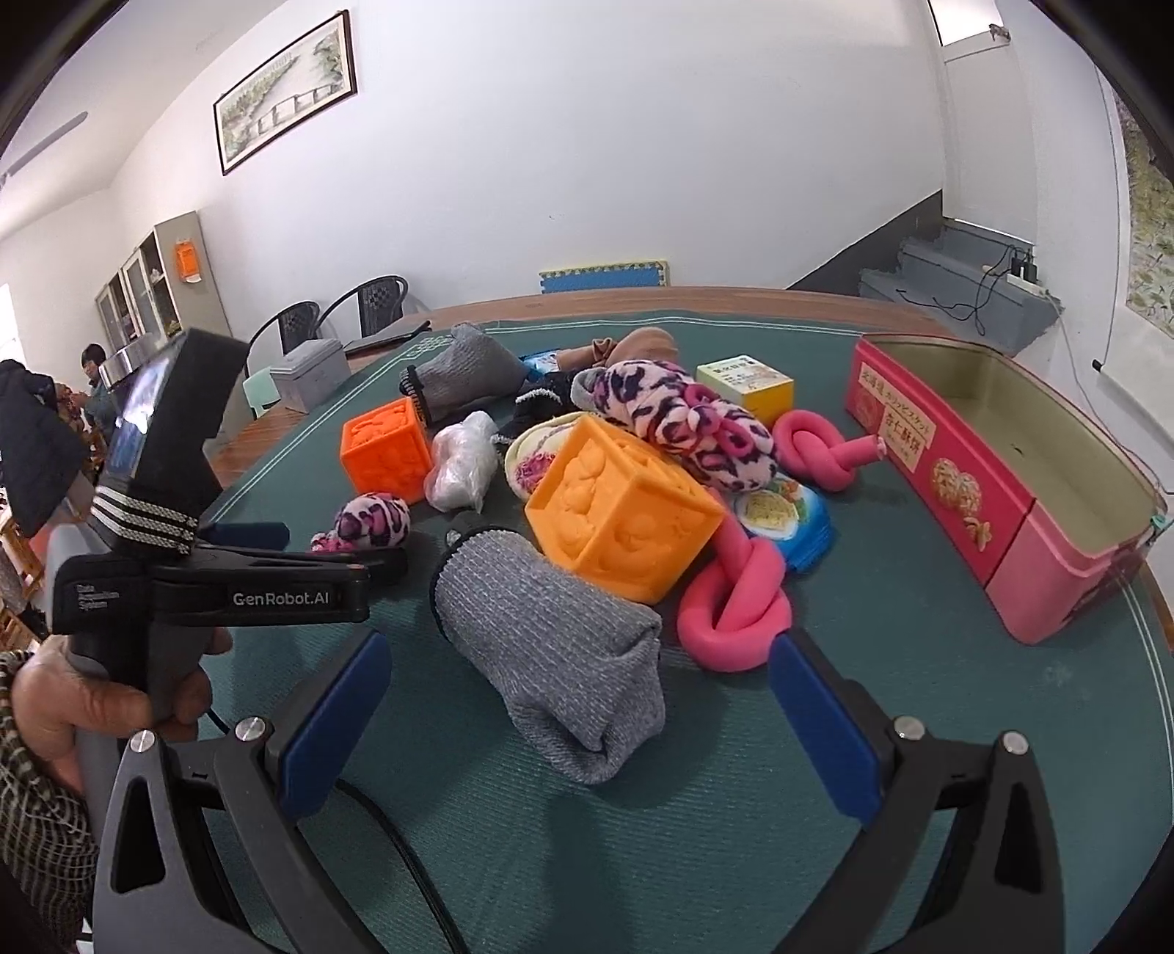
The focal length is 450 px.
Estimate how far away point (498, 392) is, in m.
0.38
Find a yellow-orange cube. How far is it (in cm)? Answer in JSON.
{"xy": [624, 514], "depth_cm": 16.2}
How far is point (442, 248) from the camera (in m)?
1.90
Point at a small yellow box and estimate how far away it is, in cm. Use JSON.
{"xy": [745, 379], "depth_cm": 26.2}
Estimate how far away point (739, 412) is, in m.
0.20
